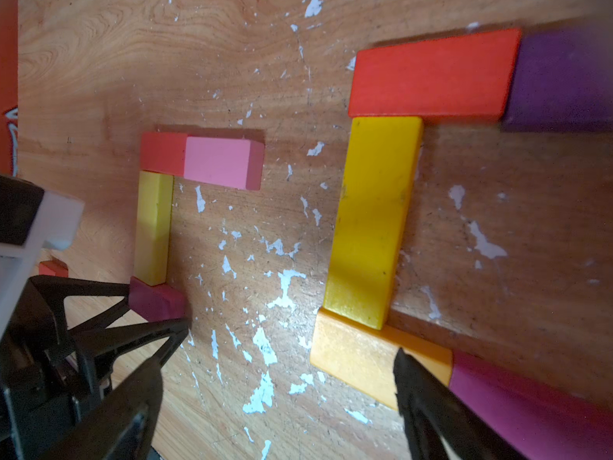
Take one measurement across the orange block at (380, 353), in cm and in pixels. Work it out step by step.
Physical size ≈ 3.2 cm
Endpoints: (366, 394), (391, 327)
Apparent size = √((391 - 366)² + (394 - 327)²) = 72 px
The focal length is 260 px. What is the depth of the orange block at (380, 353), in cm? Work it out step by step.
Depth = focal length × physical size / apparent size = 260 × 3.2 / 72 = 11.6 cm
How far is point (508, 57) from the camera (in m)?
0.093
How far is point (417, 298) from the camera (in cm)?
12.4
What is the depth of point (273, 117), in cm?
16.6
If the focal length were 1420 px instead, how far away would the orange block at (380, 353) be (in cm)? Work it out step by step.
Depth = focal length × physical size / apparent size = 1420 × 3.2 / 72 = 63.1 cm
